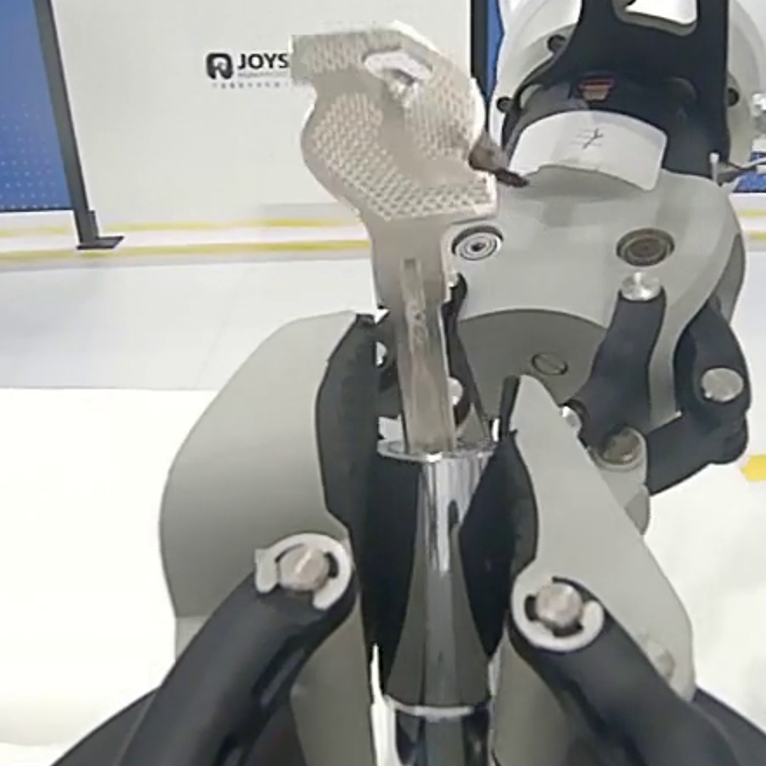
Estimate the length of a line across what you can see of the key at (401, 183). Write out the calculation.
True size ≈ 6.1 cm
Opposite edges: (377, 28), (443, 452)
Size in the image = √((443 - 377)² + (452 - 28)²) = 429 px
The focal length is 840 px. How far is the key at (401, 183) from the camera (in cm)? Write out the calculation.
Distance = focal length × true size / size in the image = 840 × 6.1 / 429 = 11.9 cm
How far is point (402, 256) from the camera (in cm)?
11.8
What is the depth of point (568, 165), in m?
0.19
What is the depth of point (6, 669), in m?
0.33
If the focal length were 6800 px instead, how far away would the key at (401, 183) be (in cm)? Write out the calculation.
Distance = focal length × true size / size in the image = 6800 × 6.1 / 429 = 96.7 cm
